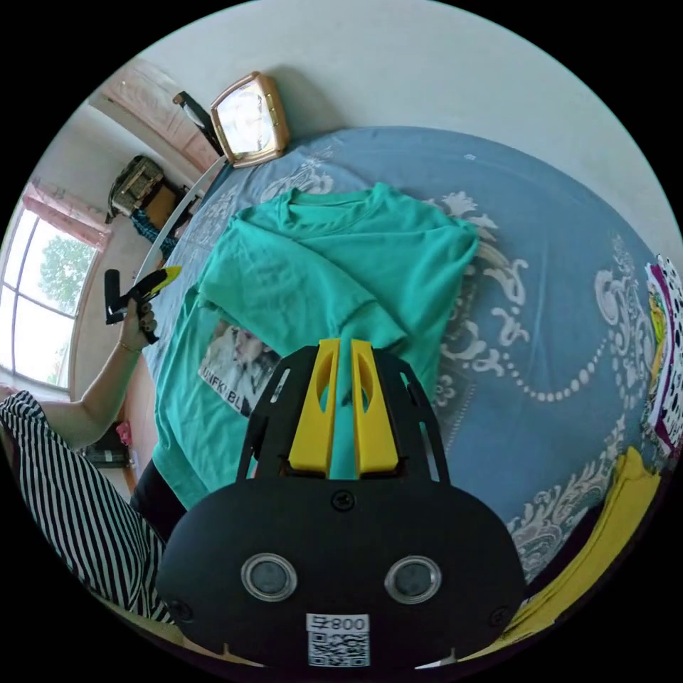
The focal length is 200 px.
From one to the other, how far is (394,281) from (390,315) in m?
0.051

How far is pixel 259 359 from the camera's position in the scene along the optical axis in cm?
32.6

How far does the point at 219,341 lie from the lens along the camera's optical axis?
1.223ft

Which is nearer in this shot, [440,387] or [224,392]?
[440,387]

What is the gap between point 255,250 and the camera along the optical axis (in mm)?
376

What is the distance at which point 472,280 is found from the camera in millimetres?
233

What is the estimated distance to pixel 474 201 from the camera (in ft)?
0.803

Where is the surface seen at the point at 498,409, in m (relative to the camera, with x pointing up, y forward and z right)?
(-0.076, 0.191, 0.185)

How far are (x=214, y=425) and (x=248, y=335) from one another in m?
0.193

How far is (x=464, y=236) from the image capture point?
21.8 centimetres

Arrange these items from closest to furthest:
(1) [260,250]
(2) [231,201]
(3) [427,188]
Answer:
(3) [427,188] < (1) [260,250] < (2) [231,201]

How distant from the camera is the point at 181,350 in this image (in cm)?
41.5

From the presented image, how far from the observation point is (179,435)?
357mm

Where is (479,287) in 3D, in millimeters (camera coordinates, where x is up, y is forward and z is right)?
(79, 228, 182)

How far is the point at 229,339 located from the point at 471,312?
0.421 metres

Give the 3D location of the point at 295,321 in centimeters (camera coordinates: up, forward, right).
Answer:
(3.6, 29.5, -7.4)

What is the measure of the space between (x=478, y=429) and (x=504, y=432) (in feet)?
0.120

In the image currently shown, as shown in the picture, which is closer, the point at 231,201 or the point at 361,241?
the point at 361,241

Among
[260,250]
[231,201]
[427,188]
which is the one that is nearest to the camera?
[427,188]

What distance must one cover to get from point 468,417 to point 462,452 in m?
0.044

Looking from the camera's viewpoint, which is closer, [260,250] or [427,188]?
[427,188]

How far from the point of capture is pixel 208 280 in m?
0.399

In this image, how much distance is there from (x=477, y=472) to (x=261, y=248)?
0.525 m
